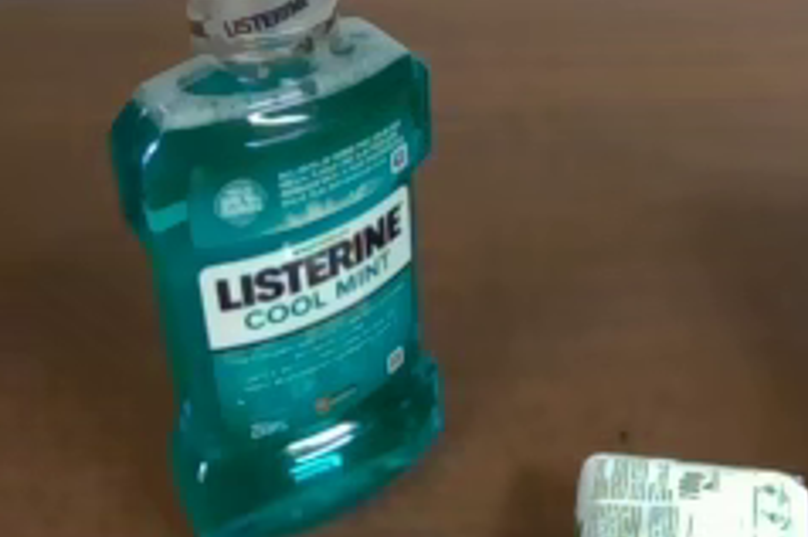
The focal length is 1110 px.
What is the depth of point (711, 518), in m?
0.258
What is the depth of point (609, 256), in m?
0.397
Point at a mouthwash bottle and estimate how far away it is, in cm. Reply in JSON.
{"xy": [269, 141], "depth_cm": 23.8}
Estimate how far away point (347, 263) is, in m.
0.261
